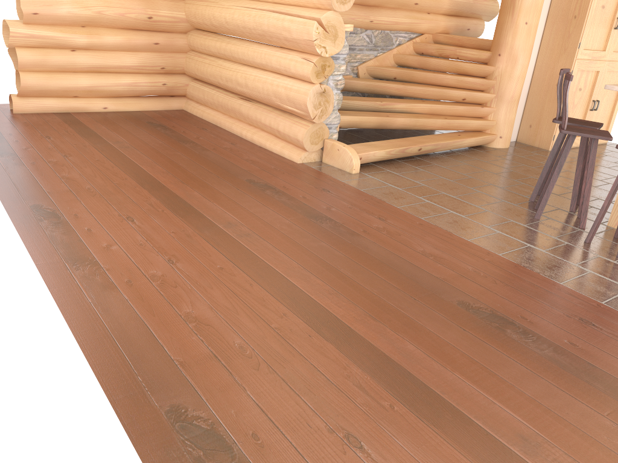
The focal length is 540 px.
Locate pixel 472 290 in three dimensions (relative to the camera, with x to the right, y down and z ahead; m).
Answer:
(1.10, 0.40, 3.58)

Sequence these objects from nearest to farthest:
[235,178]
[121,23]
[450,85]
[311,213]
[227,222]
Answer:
[227,222] → [311,213] → [235,178] → [121,23] → [450,85]

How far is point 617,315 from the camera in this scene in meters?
3.45

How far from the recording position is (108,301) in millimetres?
3035

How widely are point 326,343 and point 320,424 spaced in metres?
0.60

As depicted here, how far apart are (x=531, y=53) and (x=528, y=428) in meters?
6.89

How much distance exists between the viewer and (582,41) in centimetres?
745

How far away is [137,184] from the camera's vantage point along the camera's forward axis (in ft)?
16.0

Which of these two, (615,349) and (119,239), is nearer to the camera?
(615,349)

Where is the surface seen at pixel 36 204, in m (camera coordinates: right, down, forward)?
(-2.15, -0.22, 4.23)

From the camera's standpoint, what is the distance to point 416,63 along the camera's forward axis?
7.92m

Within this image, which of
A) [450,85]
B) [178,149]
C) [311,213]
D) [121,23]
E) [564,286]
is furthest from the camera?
[450,85]

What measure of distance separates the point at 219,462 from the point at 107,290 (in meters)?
1.46

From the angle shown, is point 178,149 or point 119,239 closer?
point 119,239

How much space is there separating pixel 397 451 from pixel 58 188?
370 centimetres

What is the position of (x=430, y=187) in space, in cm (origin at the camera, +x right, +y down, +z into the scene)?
(129, -47, 569)

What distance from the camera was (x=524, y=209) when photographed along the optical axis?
530 cm

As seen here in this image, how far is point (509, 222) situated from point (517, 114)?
157 inches

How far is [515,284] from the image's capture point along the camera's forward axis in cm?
374

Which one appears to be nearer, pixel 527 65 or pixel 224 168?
pixel 224 168

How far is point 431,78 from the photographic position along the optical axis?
769 centimetres

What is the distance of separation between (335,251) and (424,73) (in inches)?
184

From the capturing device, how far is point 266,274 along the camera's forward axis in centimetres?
351
